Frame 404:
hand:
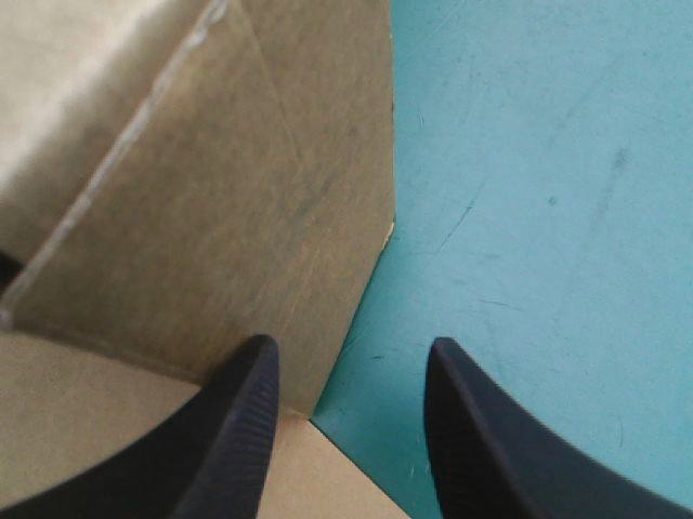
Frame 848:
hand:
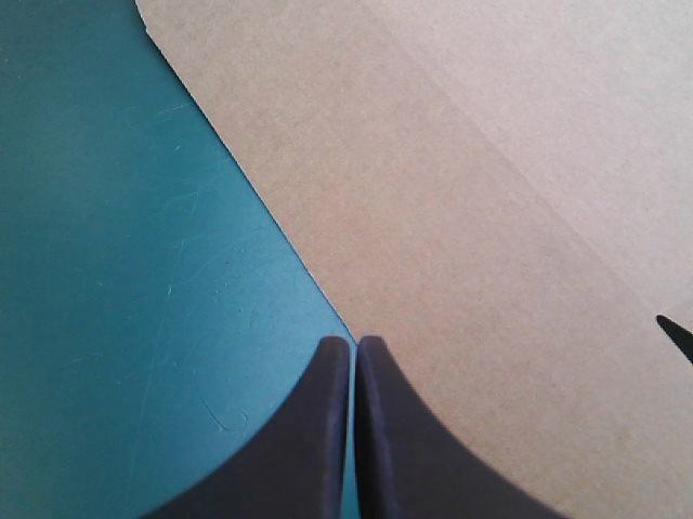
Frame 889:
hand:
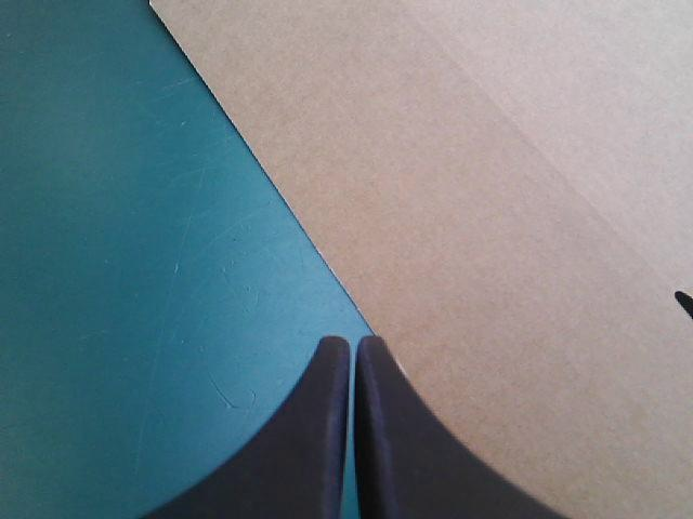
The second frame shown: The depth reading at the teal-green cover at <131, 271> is 24 centimetres.
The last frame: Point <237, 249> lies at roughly 24 centimetres from the camera.
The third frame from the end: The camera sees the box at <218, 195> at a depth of 8 centimetres.
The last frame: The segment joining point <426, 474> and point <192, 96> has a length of 24 centimetres.
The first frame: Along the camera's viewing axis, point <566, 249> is 24 centimetres out.
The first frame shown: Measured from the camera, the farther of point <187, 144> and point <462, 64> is point <462, 64>.
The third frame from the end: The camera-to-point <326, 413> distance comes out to 23 centimetres.
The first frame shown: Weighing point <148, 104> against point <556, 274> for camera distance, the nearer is point <148, 104>.
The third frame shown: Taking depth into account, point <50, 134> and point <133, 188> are 5 centimetres apart.
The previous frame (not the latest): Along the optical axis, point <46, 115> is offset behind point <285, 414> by 19 centimetres.
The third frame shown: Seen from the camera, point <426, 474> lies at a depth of 7 centimetres.
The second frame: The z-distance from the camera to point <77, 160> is 27 centimetres.
